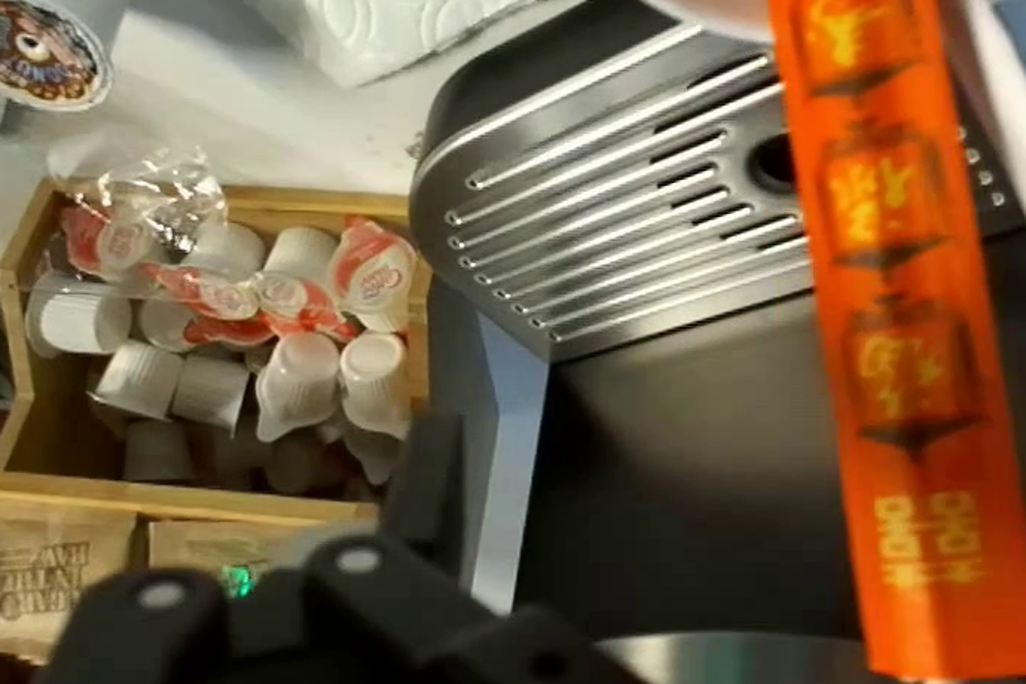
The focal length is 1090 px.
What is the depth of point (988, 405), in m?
0.15
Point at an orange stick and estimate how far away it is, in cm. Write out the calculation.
Location: (921, 408)
Edges: (812, 251), (975, 222)
Size in pixels = √((975 − 812)² + (251 − 222)²) = 166 px
Real size ≈ 2.3 cm
Distance from the camera = focal length × real size ÷ size in pixels = 1090 × 2.3 ÷ 166 = 15.1 cm
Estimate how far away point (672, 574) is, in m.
0.37
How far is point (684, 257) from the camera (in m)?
0.38
